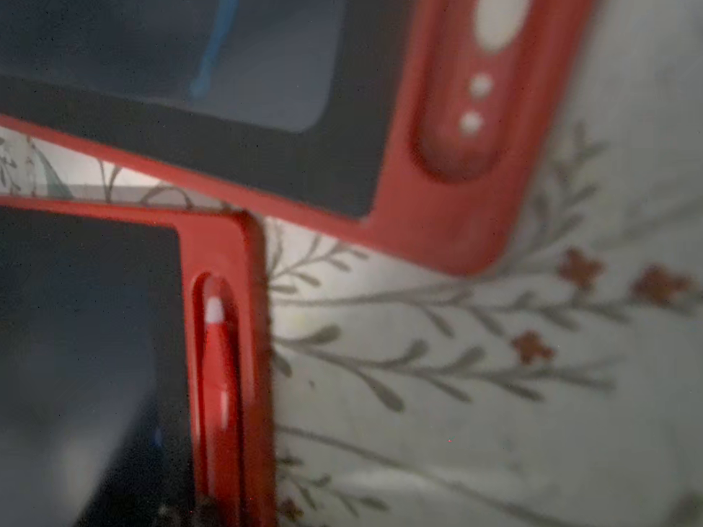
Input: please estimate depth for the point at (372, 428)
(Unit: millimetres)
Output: I'd estimate 79 mm.
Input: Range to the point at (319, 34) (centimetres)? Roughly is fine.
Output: Estimated at 6 cm.
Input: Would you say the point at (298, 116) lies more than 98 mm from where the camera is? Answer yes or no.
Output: no
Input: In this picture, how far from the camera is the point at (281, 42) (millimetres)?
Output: 67 mm.
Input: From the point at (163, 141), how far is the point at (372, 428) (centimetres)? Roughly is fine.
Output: It comes to 6 cm.
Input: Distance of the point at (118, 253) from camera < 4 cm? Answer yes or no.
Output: no
